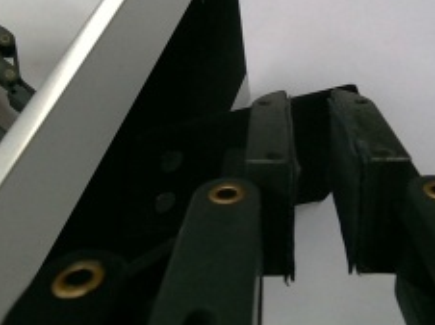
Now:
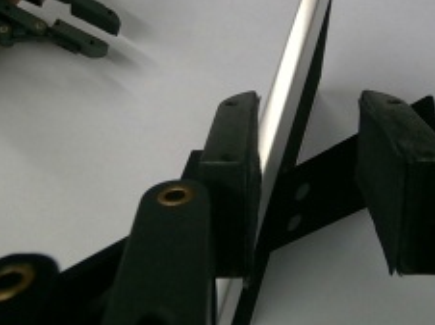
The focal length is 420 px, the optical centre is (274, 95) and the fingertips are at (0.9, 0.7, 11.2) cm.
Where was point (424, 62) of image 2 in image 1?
[361, 63]
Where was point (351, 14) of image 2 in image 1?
[291, 19]
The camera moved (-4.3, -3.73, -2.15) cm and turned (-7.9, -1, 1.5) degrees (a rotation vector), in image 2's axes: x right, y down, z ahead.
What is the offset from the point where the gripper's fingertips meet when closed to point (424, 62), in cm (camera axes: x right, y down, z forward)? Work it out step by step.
Match in image 1: (361, 63)
Lens distortion: small
Corrected for the turn = (361, 63) rotated by (7.9, 1, -1.5) degrees = (369, 1)
Parallax in y = 1 − 62 = -61 px
Pixels from centre = 1 − 95 = -94 px
Depth = (focal length × move down − pixels from centre × move ahead) / parallax = (420 × (-3.73) − (-94) × (-2.15)) / (-61) = (-1566.6 − 202.1) / (-61) = -1768.7 / (-61) = 29.0 cm
Right of the camera = (x − centre x) × depth / focal length = (424 − 274) × 29.0 / 420 = 10.4 cm
Down from the camera = (y − centre y) × depth / focal length = (62 − 95) × 29.0 / 420 = -2.3 cm
Offset = (right, down, depth) − fingertips = (10.4, -2.3, 29.0) − (0.9, 0.7, 11.2) = (9.5, -3.0, 17.8) cm
Would closing now pinch that exact spot? no
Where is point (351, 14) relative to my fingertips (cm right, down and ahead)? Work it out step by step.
Match in image 1: (291, 19)
Lens distortion: small
Corrected for the turn = (291, 19) rotated by (7.9, 1, -1.5) degrees = (296, -43)
Parallax in y = -43 − 14 = -57 px
Pixels from centre = -43 − 95 = -138 px
Depth = (focal length × move down − pixels from centre × move ahead) / parallax = (420 × (-3.73) − (-138) × (-2.15)) / (-57) = (-1566.6 − 296.7) / (-57) = -1863.3 / (-57) = 32.7 cm
Right of the camera = (x − centre x) × depth / focal length = (351 − 274) × 32.7 / 420 = 6.0 cm
Down from the camera = (y − centre y) × depth / focal length = (14 − 95) × 32.7 / 420 = -6.3 cm
Offset = (right, down, depth) − fingertips = (6.0, -6.3, 32.7) − (0.9, 0.7, 11.2) = (5.1, -7.0, 21.5) cm
Would closing now pinch that exact spot? no
